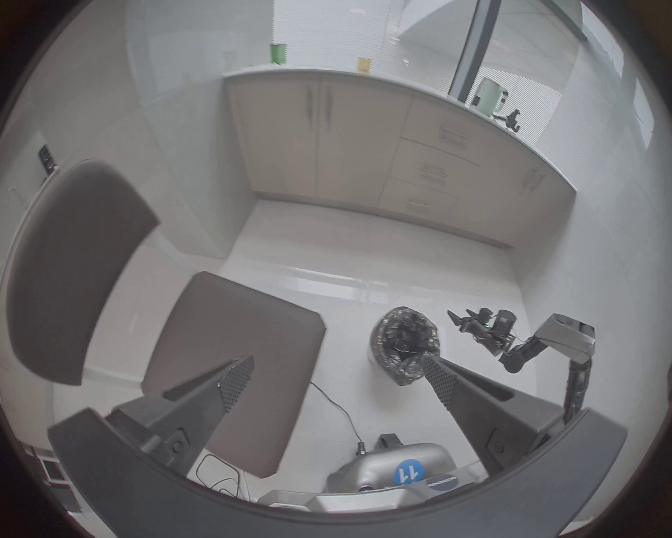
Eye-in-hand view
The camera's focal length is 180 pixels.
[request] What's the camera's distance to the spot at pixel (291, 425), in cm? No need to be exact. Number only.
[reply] 27
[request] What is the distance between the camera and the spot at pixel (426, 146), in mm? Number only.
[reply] 687
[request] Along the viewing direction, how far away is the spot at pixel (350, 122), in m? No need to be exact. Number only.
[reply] 0.65
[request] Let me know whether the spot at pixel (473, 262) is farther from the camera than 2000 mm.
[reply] Nope.
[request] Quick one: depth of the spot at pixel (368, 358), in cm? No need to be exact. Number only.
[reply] 75
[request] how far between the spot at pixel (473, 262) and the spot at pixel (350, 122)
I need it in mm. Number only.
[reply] 1173
